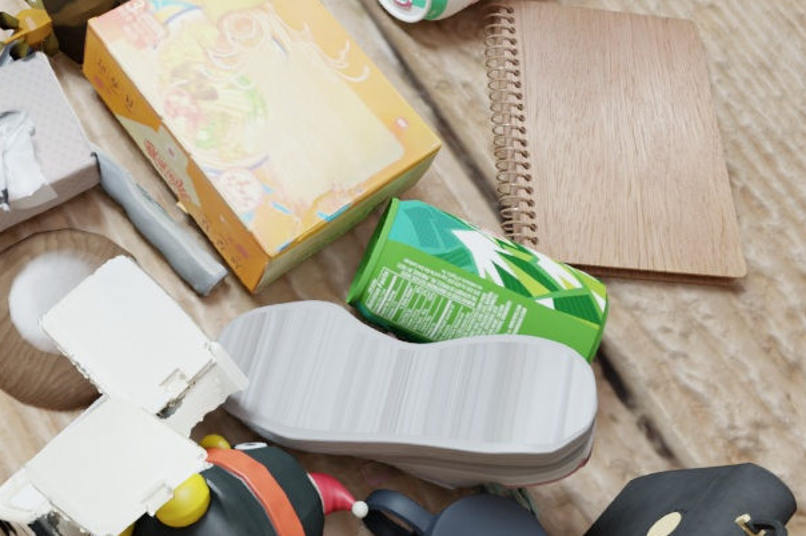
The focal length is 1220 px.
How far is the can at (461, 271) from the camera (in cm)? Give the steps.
Edge pixels: (366, 250), (598, 350)
Actual size ≈ 15.7 cm
Size in the image = sqrt((598 - 366)^2 + (350 - 250)^2) = 253 px
Depth = focal length * actual size / size in the image = 1220 * 15.7 / 253 = 75.7 cm
